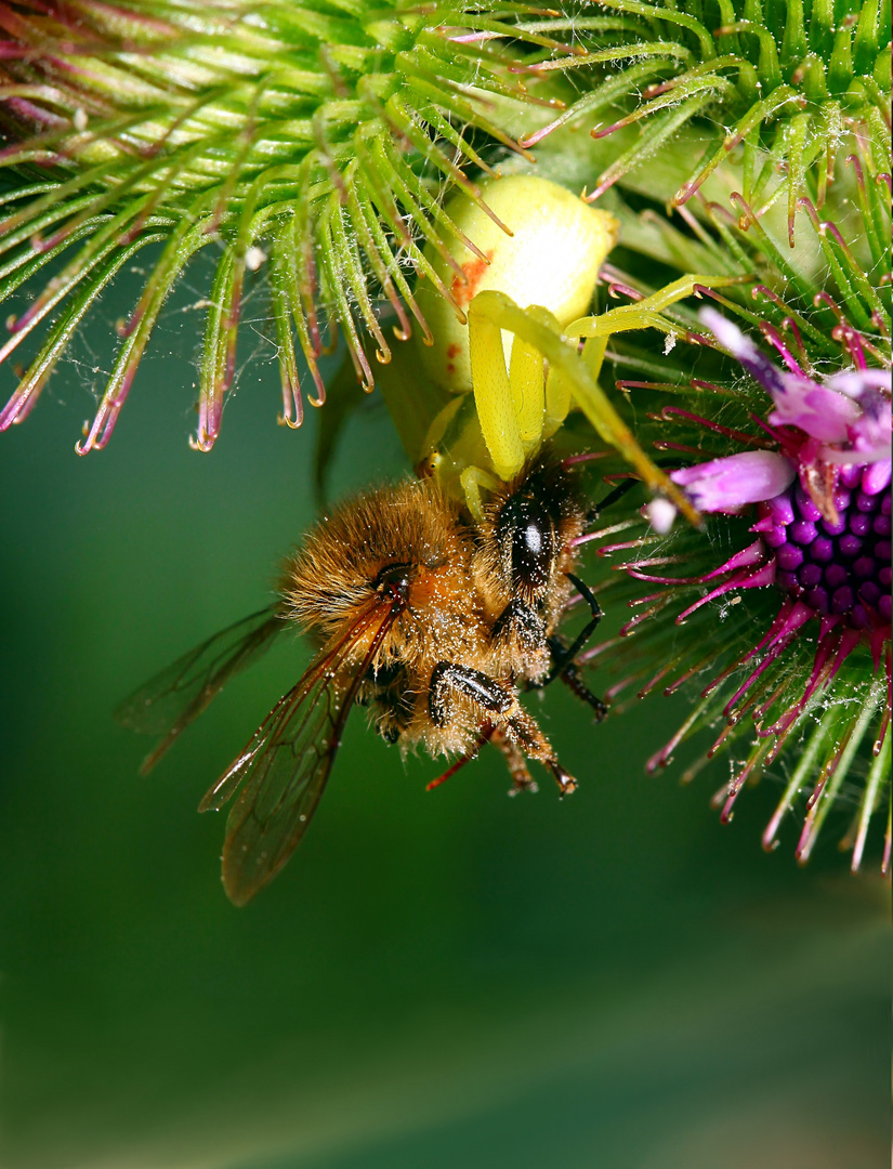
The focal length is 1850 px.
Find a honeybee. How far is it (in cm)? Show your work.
Position in the image: (392, 651)
Edges: (199, 808), (585, 516)
Size in the image = √((585 − 199)² + (808 − 516)²) = 484 px
True size ≈ 1.2 cm
Depth = focal length × true size ÷ size in the image = 1850 × 1.2 ÷ 484 = 4.6 cm
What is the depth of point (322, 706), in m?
0.05
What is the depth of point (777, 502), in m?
0.05
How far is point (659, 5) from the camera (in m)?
0.05
